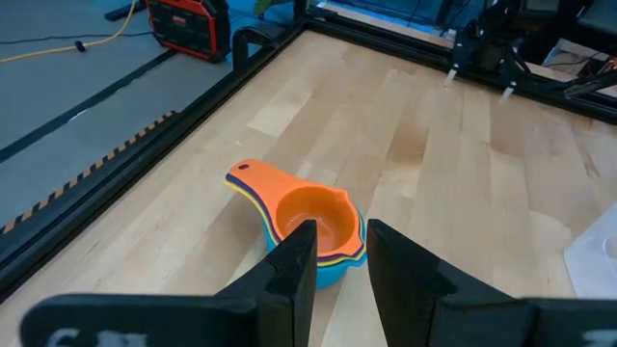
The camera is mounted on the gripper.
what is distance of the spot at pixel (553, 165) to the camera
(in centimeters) about 46.1 centimeters
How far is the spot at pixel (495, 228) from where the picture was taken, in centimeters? about 36.2 centimeters
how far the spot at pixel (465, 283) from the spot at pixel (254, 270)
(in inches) about 1.7 inches
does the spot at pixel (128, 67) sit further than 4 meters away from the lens no
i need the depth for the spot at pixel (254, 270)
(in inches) about 2.7 inches
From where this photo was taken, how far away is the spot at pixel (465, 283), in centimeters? about 6.3 centimeters
